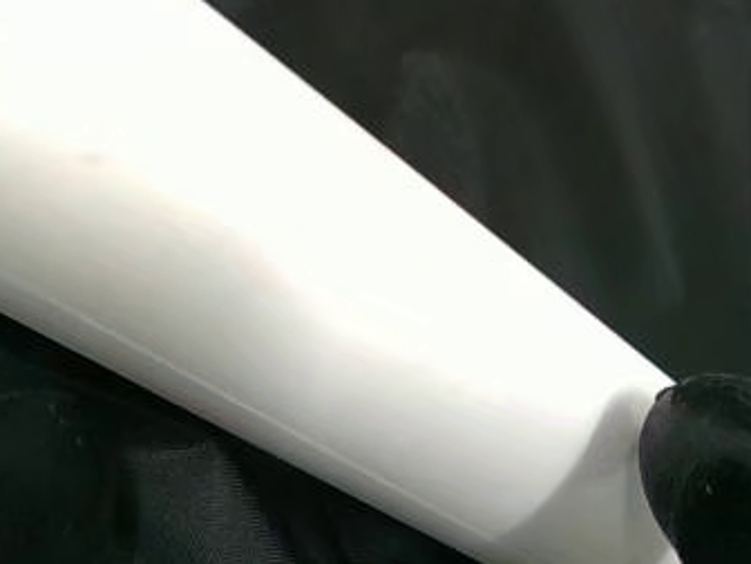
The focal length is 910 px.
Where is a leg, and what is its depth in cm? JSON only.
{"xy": [139, 215], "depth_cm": 8.3}
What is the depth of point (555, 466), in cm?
10.6
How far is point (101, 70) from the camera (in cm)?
8.0
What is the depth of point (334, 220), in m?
0.091
